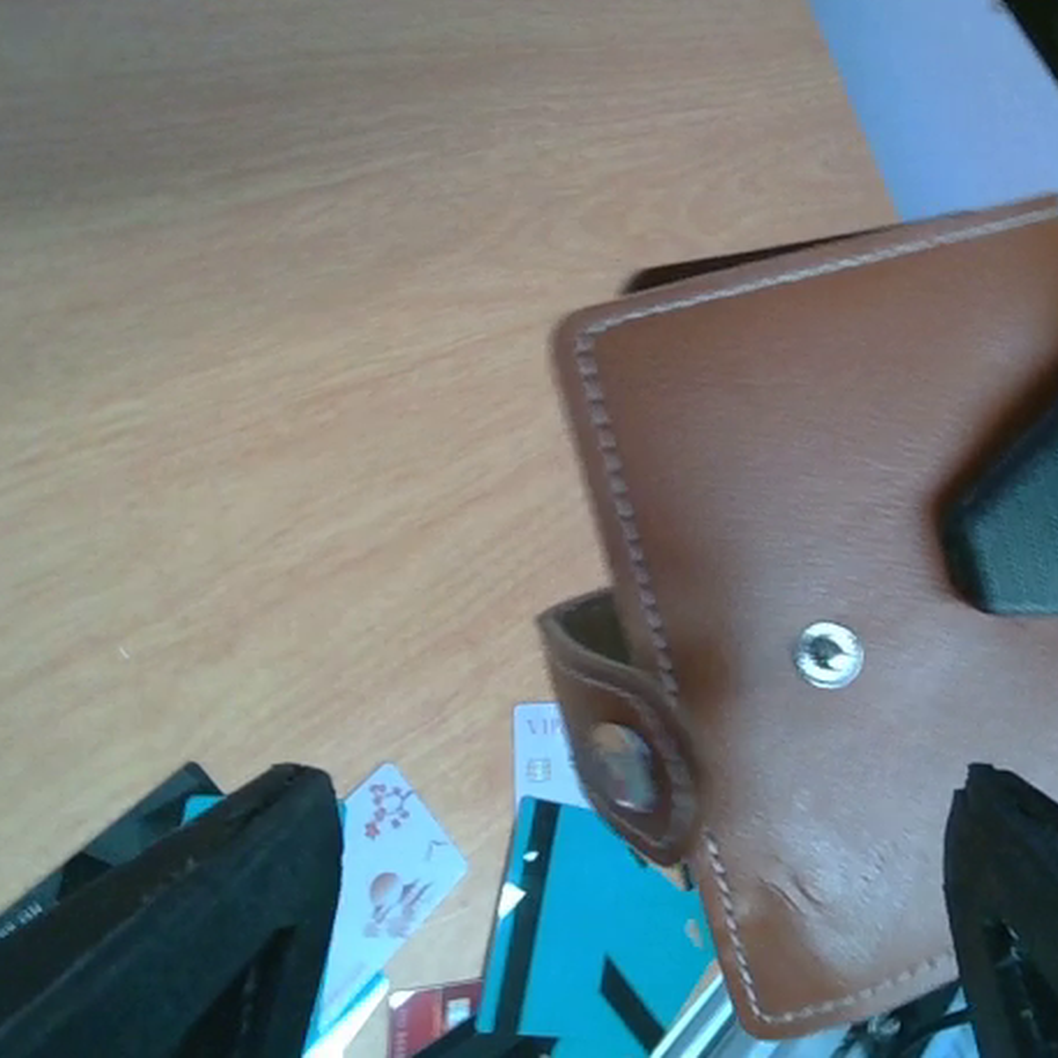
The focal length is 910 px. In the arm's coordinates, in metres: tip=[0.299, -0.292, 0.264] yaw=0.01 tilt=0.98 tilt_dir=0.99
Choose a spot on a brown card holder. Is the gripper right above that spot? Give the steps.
Brown card holder: pixel (785, 415)
Going straight down, the gripper lands at: (133, 787)
Offset right in the picture ≈ 0.017 m
Offset up in the picture ≈ 0.049 m
Picture right, in the arm's axes = (cos(yaw), sin(yaw)) = (cos(0.01), sin(0.01)) = (1.000, 0.010)
Picture up, in the arm's axes = (-sin(yaw), cos(yaw)) = (-0.010, 1.000)
Move = offset right · picture right + offset up · picture up = 0.017 · (1.000, 0.010) + 0.049 · (-0.010, 1.000) = (0.017, 0.049) m
Target = tip + move = (0.299, -0.292) + (0.017, 0.049) = (0.316, -0.243) m
Distance to move = √(0.017² + 0.049²) = 0.052 m
Lined up (within 0.02 m)? 0.052 ≥ 0.02, so no
